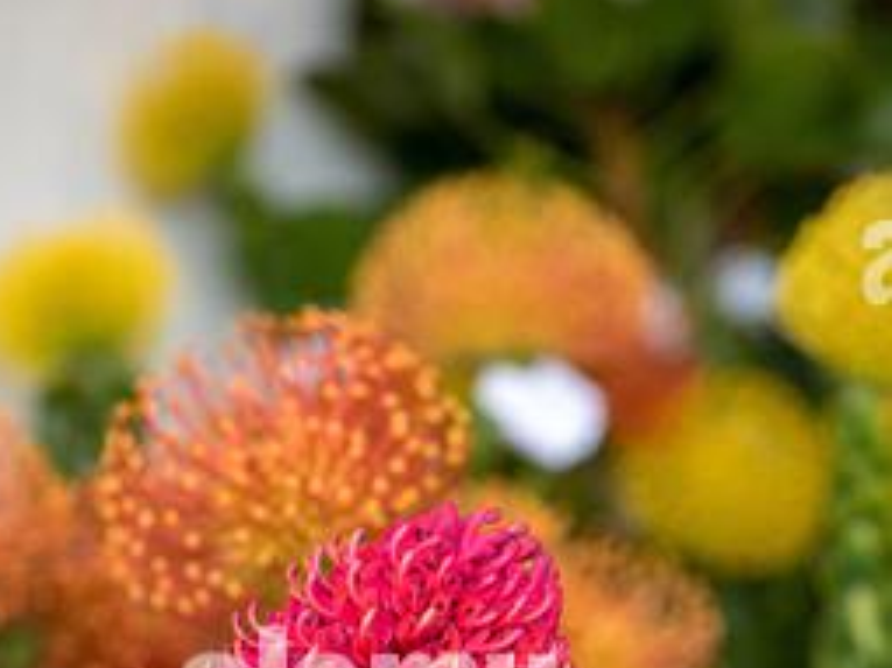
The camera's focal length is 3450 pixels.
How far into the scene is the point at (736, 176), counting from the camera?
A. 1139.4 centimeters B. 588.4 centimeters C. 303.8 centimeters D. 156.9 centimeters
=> D. 156.9 centimeters
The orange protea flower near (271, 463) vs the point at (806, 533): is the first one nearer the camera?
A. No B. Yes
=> B. Yes
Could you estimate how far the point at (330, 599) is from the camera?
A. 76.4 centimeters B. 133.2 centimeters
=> A. 76.4 centimeters
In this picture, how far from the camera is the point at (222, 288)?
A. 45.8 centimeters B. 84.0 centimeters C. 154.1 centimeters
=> C. 154.1 centimeters
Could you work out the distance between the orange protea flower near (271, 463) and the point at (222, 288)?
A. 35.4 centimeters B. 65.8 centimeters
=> B. 65.8 centimeters
